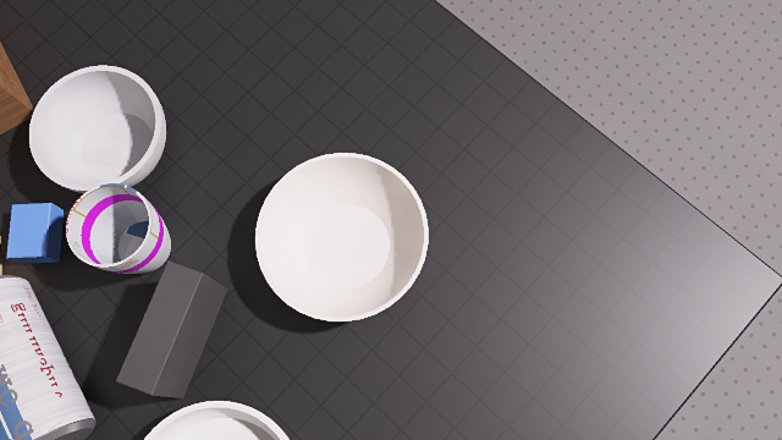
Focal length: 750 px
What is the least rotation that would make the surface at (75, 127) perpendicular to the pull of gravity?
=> 56°
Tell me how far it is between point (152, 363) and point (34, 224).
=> 16.0 cm
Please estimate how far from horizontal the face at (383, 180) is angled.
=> 61°
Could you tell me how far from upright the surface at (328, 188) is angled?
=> 42°
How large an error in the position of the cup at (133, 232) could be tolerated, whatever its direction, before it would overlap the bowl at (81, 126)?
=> 0.6 cm
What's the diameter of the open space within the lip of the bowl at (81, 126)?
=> 8.9 cm
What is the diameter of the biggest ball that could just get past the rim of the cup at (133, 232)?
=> 5.5 cm
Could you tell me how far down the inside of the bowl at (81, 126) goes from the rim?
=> 4.2 cm
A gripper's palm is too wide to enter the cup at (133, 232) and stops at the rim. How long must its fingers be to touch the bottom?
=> 6.4 cm
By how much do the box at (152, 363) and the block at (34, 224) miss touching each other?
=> 10.4 cm
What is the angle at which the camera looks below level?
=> 75°
